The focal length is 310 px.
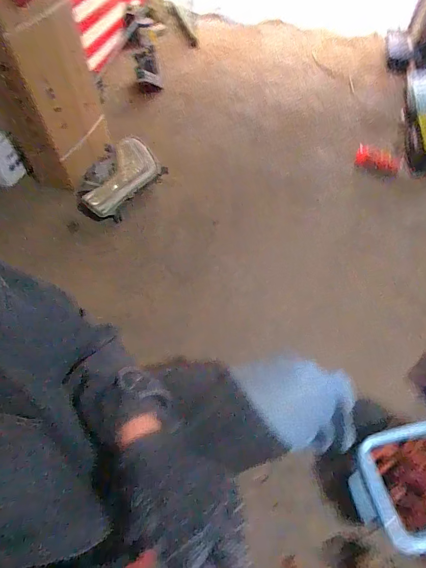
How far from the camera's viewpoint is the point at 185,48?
183.8 cm

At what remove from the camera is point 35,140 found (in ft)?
3.841

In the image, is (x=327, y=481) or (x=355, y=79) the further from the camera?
(x=355, y=79)

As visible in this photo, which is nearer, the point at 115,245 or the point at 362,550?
the point at 362,550

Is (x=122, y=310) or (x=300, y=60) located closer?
(x=122, y=310)

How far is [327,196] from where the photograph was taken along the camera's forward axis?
1.334 metres

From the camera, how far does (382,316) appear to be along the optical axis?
1061 millimetres

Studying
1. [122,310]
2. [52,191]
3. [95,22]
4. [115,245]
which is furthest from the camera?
[95,22]

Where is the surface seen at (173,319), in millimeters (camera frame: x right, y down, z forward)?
(-128, 116, 997)

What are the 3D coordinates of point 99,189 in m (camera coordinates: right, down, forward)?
(-0.437, -0.364, 1.189)

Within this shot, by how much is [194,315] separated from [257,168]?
981 mm

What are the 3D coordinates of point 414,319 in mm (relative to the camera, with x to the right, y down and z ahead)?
(665, 119, 1019)

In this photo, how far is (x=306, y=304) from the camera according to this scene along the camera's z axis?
1095mm

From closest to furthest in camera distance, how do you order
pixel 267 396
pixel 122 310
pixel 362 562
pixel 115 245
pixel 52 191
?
pixel 267 396, pixel 362 562, pixel 122 310, pixel 115 245, pixel 52 191

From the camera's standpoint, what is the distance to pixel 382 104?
1.510 m

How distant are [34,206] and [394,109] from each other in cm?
173.5

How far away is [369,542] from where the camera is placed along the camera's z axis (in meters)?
0.686

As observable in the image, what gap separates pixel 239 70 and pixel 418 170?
41.55 inches

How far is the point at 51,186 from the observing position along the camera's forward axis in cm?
129.6

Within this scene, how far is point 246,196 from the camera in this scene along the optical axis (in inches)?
63.11

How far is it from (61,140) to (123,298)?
0.721m

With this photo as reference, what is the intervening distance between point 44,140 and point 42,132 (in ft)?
0.107

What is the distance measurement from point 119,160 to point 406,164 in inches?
50.56
